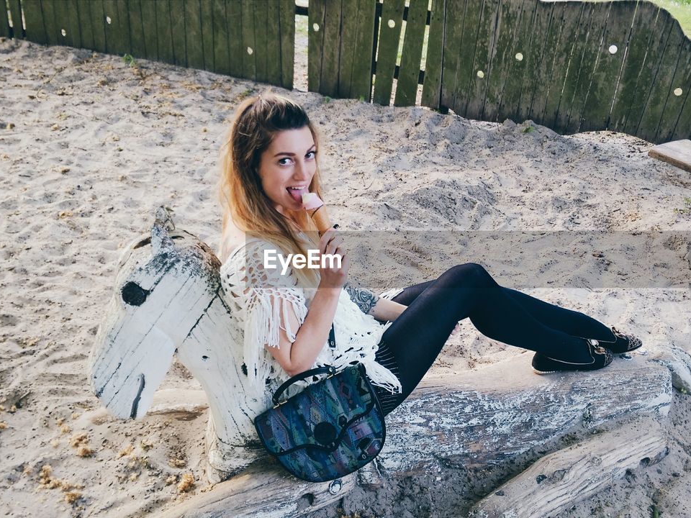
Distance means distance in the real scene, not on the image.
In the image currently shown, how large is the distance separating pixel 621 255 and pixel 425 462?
2.28m

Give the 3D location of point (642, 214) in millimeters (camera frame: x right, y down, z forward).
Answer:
(2041, -304, 4468)

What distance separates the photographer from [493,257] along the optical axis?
13.2 feet

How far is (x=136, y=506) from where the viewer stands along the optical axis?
239 cm

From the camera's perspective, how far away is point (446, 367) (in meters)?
3.14

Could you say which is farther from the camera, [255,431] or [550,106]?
[550,106]

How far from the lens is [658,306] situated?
359 cm

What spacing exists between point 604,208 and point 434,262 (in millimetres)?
1453

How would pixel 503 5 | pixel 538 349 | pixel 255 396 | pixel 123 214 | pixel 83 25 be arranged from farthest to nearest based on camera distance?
pixel 83 25 > pixel 503 5 > pixel 123 214 > pixel 538 349 > pixel 255 396

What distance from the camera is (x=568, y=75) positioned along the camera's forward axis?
17.6 ft

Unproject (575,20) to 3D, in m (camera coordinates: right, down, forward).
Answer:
(1.81, -1.88, 5.15)

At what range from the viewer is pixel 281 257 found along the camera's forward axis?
1.95 meters

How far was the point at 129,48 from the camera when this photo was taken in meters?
6.55

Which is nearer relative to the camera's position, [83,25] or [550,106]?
[550,106]

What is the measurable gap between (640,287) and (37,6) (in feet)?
19.8

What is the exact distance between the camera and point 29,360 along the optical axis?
309cm

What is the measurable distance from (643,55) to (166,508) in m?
4.69

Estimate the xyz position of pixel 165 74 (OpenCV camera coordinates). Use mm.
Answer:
(-1674, -1727, 6334)

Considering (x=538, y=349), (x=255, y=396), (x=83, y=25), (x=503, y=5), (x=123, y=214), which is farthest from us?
(x=83, y=25)

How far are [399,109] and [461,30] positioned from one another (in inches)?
33.6

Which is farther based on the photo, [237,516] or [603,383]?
[603,383]

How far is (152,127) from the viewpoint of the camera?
17.7 ft

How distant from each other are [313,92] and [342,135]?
0.94 meters
